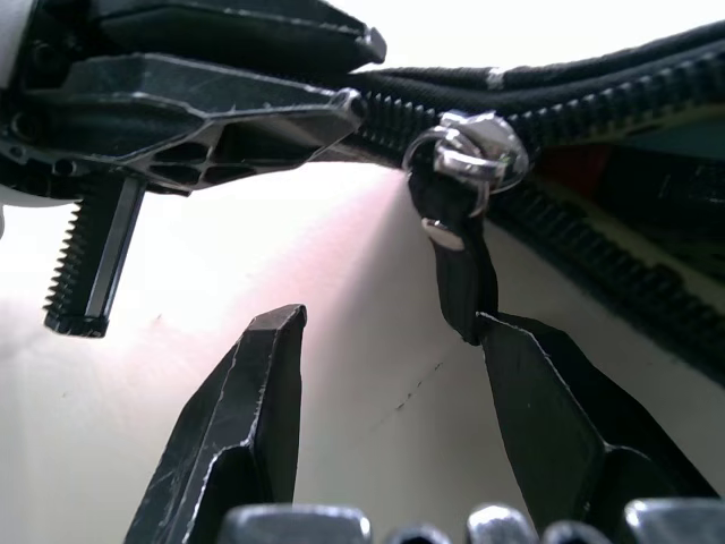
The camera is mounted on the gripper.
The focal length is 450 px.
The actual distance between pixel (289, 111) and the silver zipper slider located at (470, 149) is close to 30 mm.
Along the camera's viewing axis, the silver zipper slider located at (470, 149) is 75 mm out.
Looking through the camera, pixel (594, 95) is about 68 mm away.
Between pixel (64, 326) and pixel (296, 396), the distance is 58 mm.
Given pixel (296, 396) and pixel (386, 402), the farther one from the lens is pixel (386, 402).
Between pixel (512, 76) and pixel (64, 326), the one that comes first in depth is pixel (512, 76).
